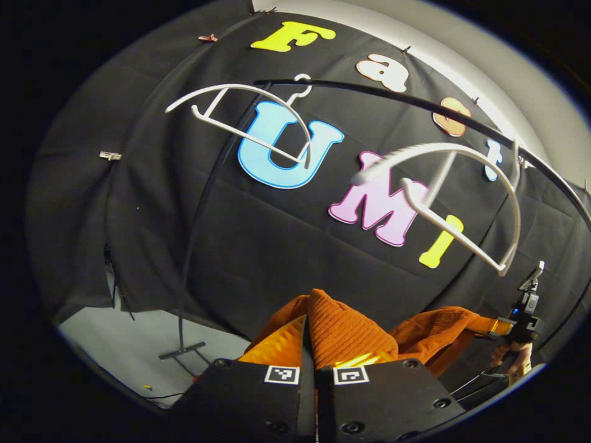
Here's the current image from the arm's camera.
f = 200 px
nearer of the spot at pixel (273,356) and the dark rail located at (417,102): the spot at pixel (273,356)
